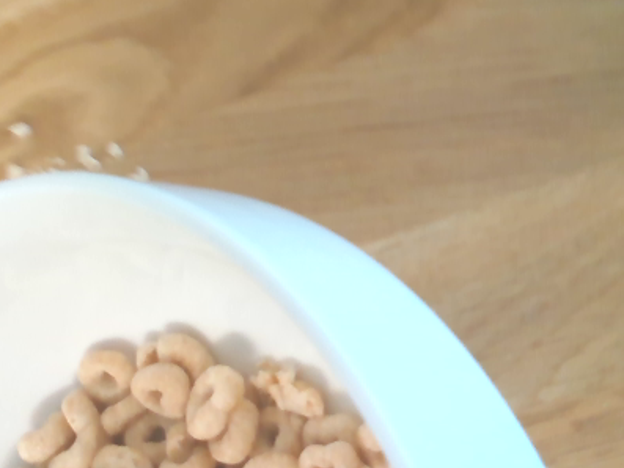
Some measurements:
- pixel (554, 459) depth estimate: 244 mm
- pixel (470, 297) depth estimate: 253 mm
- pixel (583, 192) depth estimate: 251 mm
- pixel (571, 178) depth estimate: 252 mm
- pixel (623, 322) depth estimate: 246 mm
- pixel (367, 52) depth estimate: 266 mm
